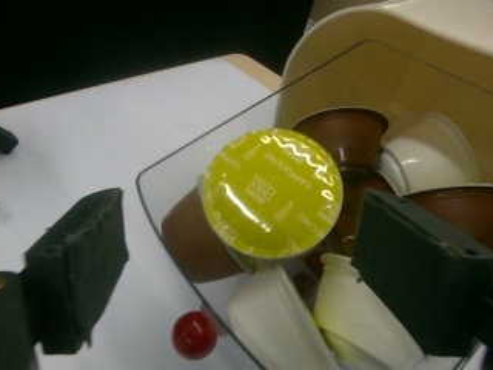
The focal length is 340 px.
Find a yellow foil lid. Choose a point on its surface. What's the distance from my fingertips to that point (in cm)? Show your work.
Where the fingertips would meet: at (235, 204), depth ≈ 11.2 cm
Yellow foil lid: at (271, 181), depth ≈ 12.7 cm
Ahead = object depth - fingertip depth = 12.7 - 11.2 = 1.5 cm
Right of the fingertips ≈ 1.5 cm
Down from the fingertips ≈ -0.8 cm
Distance = sqrt(ahead^2 + right^2 + down^2) = sqrt(1.5^2 + 1.5^2 + (-0.8)^2) = 2.3 cm
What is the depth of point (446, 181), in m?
0.154
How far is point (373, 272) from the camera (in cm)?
8.5
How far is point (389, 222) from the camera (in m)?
0.080
